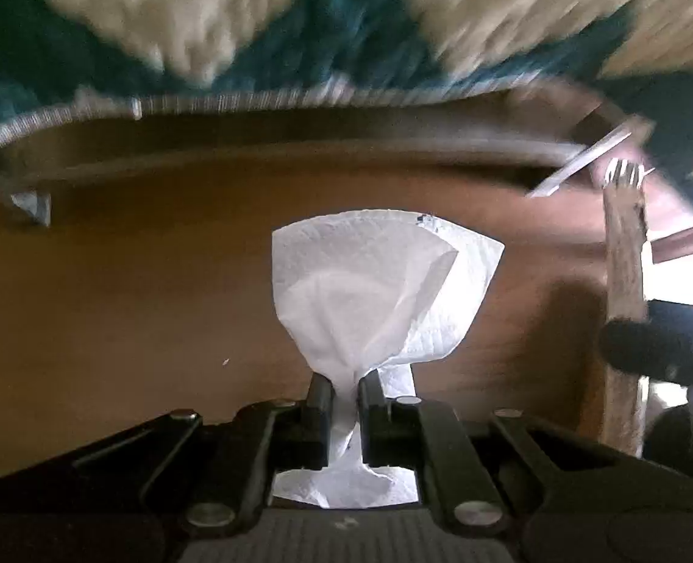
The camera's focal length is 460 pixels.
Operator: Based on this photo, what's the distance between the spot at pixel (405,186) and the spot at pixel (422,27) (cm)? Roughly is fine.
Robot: About 27cm.
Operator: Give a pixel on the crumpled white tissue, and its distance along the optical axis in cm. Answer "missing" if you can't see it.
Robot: (380,286), 15cm
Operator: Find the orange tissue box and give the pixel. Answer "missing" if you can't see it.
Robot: missing
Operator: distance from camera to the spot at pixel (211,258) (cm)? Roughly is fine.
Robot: About 44cm.
